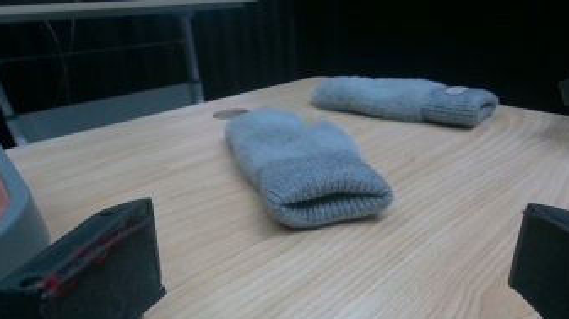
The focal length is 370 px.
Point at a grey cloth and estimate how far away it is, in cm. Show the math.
Pixel: (412, 100)
Opposite edges: (315, 92), (495, 107)
Size in pixels = √((495 − 315)² + (107 − 92)²) = 181 px
Physical size ≈ 21.7 cm
Distance from the camera = focal length × physical size / size in pixels = 370 × 21.7 / 181 = 44.4 cm
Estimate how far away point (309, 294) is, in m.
0.19
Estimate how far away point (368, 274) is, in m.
0.20
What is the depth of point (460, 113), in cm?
38.7
